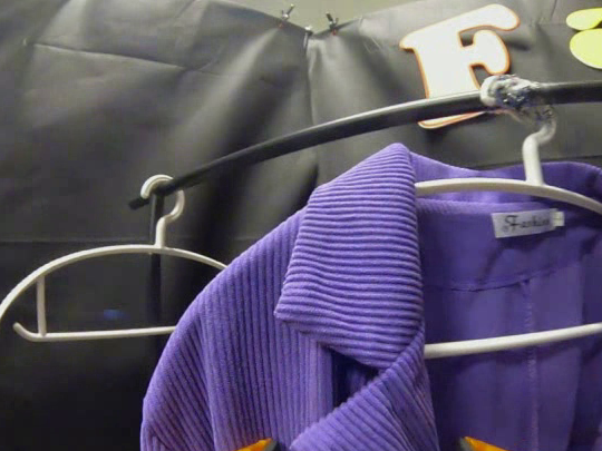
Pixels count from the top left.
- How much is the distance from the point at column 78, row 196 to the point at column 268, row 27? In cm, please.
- approximately 68.3 cm
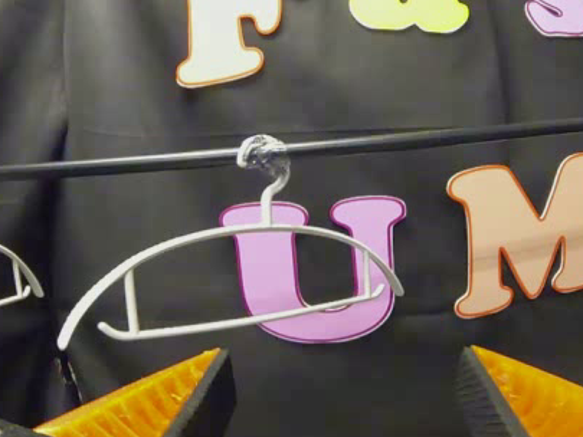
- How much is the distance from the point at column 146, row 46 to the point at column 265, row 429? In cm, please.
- approximately 81.8 cm
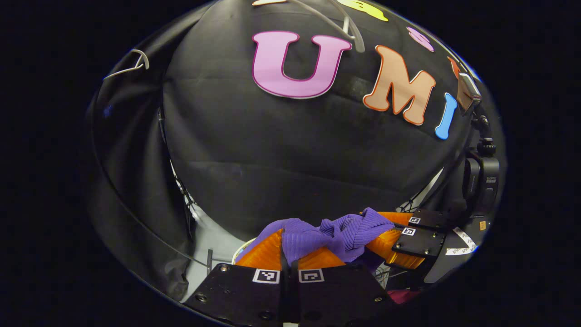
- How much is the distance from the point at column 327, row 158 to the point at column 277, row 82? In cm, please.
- approximately 32.6 cm
